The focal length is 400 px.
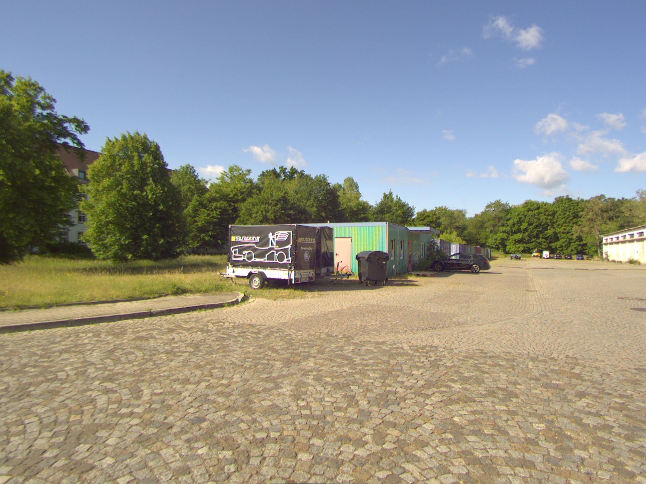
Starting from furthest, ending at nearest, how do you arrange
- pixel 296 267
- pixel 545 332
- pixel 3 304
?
1. pixel 296 267
2. pixel 3 304
3. pixel 545 332

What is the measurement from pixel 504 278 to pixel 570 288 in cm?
525

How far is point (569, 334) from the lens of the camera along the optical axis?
23.9 feet

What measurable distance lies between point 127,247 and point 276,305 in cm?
3102

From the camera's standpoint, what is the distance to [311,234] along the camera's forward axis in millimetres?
15130

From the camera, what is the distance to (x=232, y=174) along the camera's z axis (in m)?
75.4

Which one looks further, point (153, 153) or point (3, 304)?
point (153, 153)

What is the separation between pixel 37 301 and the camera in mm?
9294

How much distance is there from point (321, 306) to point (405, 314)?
7.16 ft

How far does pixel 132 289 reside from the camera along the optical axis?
11257 mm

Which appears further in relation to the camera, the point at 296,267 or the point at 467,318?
the point at 296,267

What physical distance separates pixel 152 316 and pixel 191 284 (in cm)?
372

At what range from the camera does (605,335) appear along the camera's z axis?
7256 mm

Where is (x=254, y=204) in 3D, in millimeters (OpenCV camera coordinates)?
(-8272, -4391, 47837)

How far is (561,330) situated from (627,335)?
39.7 inches

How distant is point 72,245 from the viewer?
44.8m

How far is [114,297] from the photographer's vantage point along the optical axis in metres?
10.4

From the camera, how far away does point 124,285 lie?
11.2 meters

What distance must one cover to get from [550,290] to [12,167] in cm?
2673

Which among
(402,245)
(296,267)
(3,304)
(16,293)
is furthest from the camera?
(402,245)

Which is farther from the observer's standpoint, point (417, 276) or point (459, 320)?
point (417, 276)

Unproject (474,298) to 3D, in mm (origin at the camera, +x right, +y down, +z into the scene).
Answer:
(4684, 1685, 12528)

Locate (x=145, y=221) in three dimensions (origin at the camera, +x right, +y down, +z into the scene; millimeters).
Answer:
(-16713, -1835, 36888)
